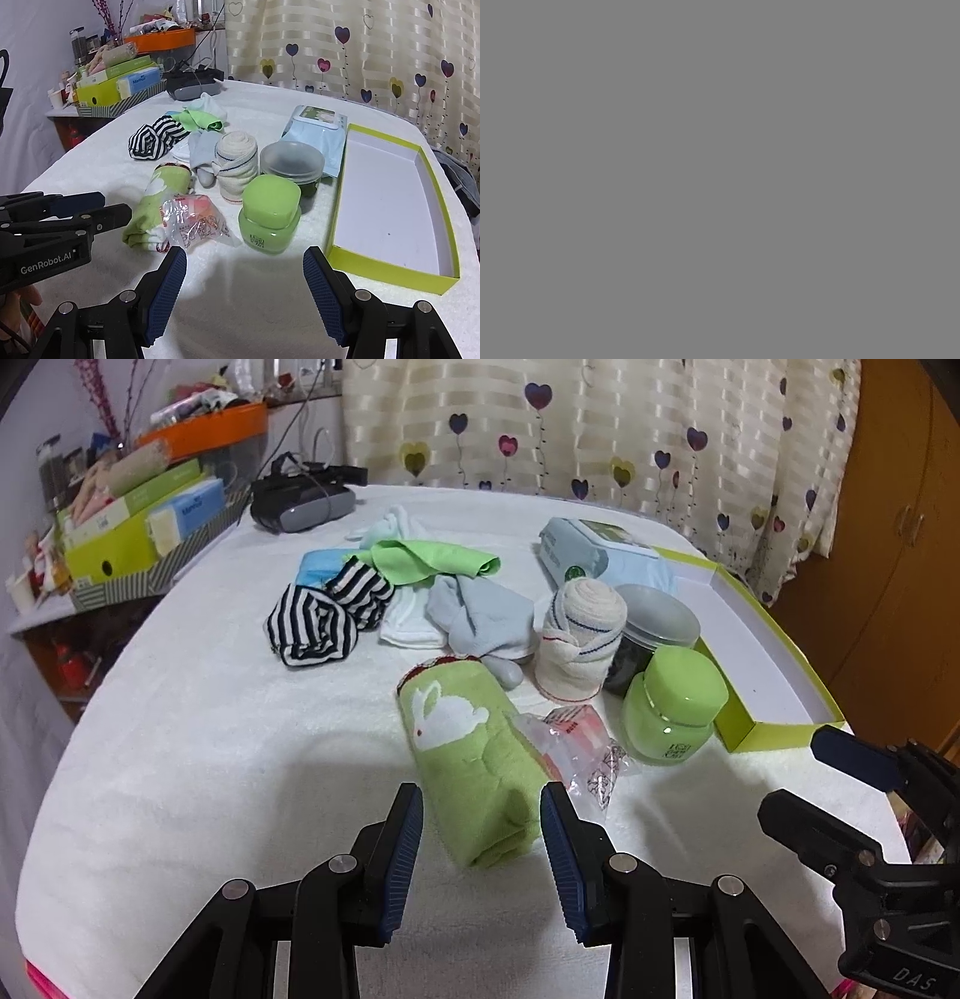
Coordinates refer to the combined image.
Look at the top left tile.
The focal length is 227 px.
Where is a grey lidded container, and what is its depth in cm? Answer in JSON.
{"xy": [292, 164], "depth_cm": 22.3}
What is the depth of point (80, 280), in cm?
17.9
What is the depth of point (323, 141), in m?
0.266
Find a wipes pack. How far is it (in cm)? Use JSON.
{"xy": [314, 123], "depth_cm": 27.3}
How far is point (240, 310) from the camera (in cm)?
17.0
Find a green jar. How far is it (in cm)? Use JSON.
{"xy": [267, 218], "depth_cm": 17.9}
